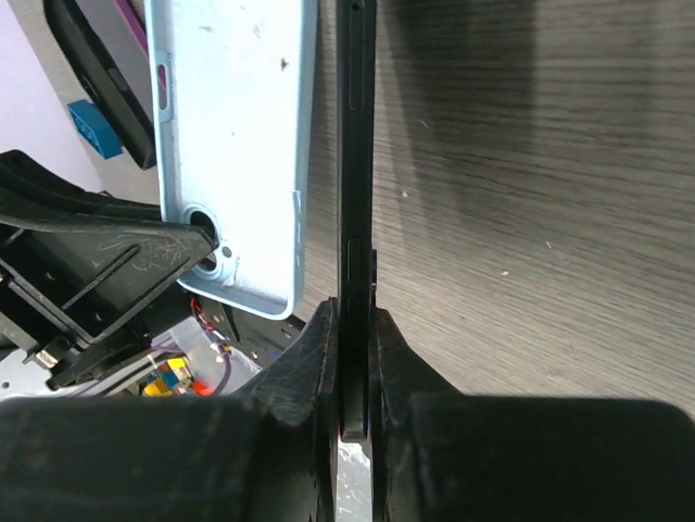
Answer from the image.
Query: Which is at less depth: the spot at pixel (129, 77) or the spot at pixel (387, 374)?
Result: The spot at pixel (387, 374)
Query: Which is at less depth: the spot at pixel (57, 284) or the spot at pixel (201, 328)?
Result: The spot at pixel (57, 284)
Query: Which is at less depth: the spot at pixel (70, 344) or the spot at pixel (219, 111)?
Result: The spot at pixel (219, 111)
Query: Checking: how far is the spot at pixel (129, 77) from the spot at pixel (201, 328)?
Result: 33.7 centimeters
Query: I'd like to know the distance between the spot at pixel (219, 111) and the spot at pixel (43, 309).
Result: 13.1 centimeters
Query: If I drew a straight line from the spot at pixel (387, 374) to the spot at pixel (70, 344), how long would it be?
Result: 21.0 centimeters
